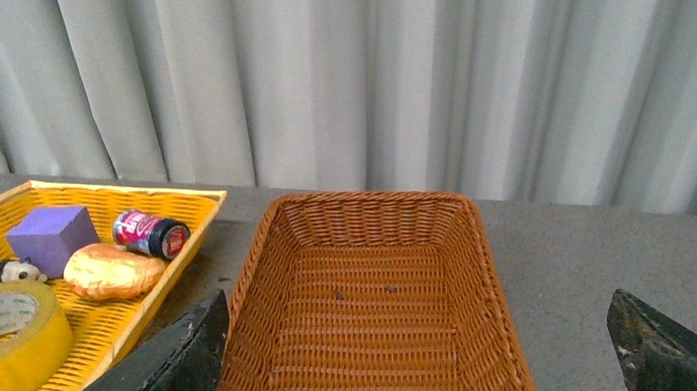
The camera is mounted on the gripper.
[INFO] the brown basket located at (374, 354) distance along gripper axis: 21 cm
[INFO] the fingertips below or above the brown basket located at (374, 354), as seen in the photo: Above
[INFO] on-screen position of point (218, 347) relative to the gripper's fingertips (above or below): Below
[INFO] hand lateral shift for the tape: Left: 29 cm
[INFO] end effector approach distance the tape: 19 cm
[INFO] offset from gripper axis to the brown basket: Left: 1 cm, down: 26 cm
